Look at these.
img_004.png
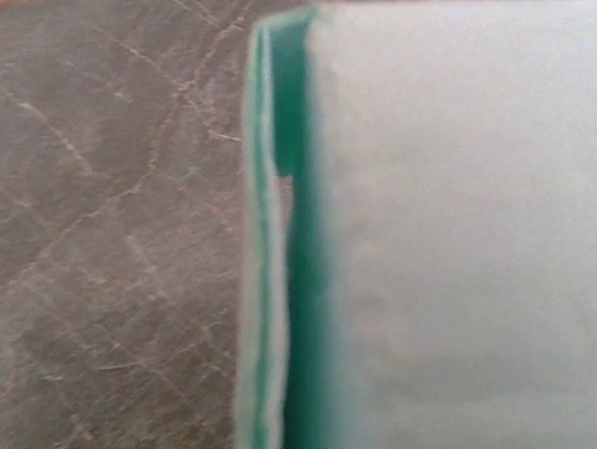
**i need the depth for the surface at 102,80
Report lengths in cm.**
12.8 centimetres

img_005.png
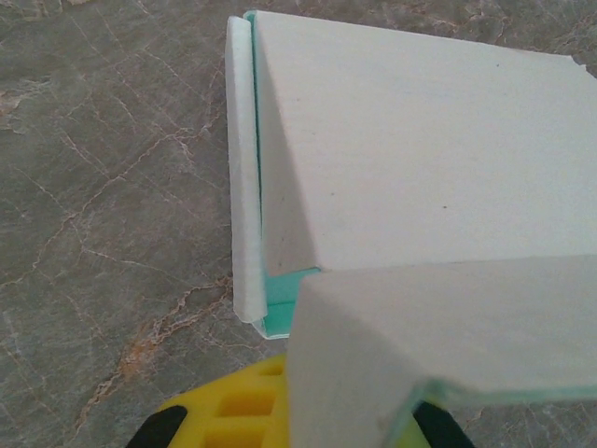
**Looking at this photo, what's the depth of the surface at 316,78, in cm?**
11.0 centimetres

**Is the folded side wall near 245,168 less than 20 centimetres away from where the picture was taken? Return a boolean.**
true

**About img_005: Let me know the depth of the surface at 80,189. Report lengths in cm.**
13.8 centimetres

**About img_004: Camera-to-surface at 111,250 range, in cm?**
11.9 centimetres

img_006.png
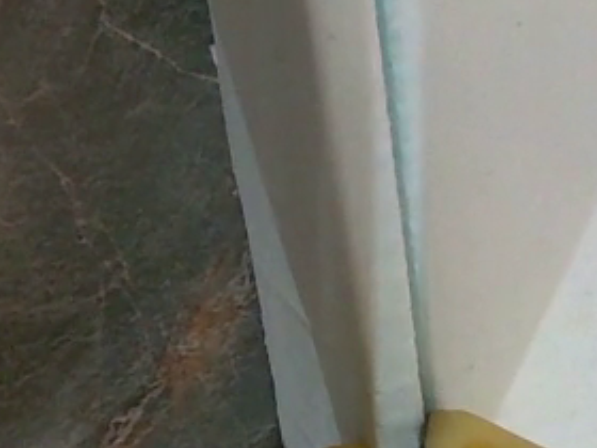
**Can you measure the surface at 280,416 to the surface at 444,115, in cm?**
6.6 centimetres

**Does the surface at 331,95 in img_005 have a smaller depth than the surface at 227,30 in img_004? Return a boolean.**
true

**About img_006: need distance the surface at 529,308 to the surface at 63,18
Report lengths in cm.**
6.2 centimetres

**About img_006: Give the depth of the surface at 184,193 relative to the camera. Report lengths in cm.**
11.2 centimetres

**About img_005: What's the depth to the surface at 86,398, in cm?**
13.1 centimetres

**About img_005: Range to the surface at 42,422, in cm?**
12.6 centimetres

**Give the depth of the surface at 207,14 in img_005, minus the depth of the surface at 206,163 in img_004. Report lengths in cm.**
2.8 centimetres

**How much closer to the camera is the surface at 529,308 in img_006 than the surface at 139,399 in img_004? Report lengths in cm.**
2.2 centimetres

